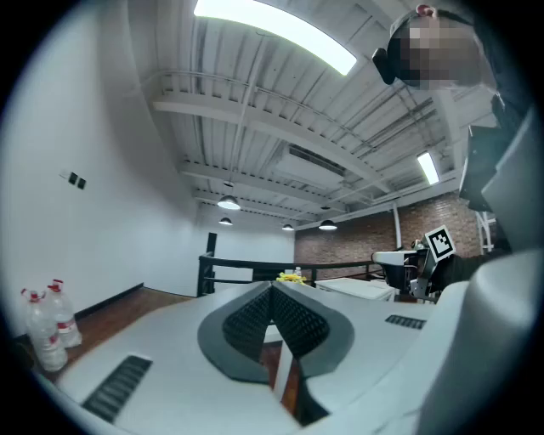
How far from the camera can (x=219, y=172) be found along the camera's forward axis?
339.2cm

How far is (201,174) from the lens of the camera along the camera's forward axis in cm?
319.3

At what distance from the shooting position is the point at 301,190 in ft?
14.269

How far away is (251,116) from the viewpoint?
5.614 ft

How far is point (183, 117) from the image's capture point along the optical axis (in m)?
1.882

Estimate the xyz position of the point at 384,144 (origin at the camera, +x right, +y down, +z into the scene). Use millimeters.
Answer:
(2372, -1589, 1995)

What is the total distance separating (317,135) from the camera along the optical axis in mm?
2149

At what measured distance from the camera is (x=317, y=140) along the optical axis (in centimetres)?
212.3

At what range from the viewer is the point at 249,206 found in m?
5.180

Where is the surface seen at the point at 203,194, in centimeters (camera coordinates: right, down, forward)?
(-269.8, -90.1, 455.7)

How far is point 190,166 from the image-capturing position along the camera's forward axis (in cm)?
310.6
